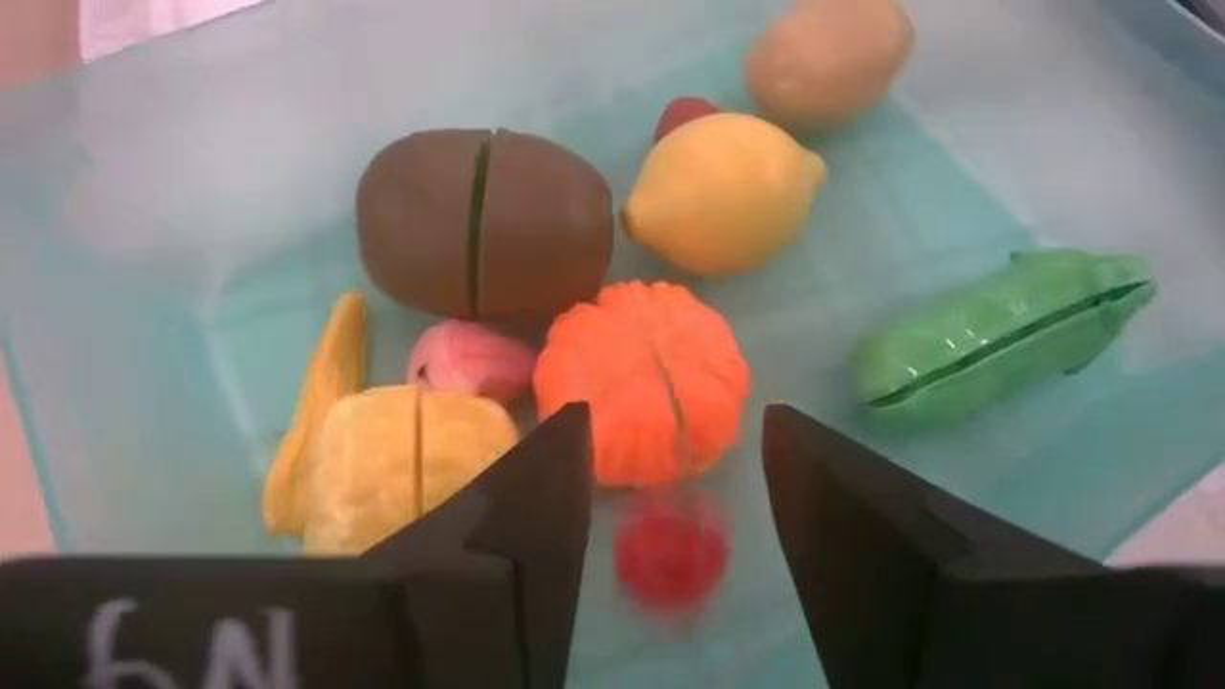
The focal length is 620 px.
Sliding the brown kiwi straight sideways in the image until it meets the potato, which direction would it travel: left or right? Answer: right
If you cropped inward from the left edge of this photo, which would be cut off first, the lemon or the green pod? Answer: the lemon
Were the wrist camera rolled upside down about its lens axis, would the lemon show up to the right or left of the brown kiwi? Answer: left
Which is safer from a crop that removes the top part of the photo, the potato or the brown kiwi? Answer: the brown kiwi
